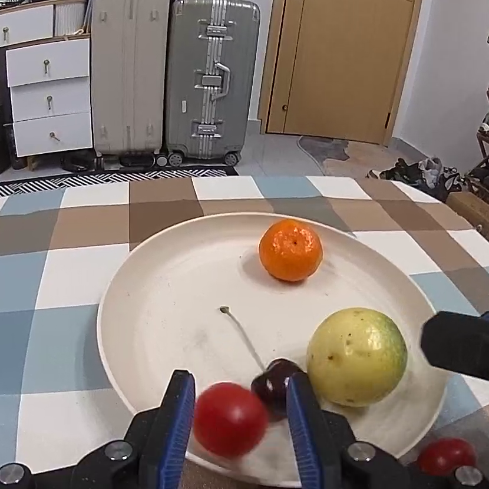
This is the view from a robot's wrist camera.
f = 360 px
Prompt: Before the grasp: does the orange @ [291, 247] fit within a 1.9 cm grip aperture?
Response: no

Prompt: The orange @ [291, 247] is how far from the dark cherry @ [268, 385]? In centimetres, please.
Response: approximately 11.1 cm

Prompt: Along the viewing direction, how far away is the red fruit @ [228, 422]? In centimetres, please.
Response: approximately 14.6 cm

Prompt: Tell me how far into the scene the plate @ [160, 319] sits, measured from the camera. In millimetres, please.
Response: approximately 232 mm

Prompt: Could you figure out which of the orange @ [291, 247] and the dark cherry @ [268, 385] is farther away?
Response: the orange

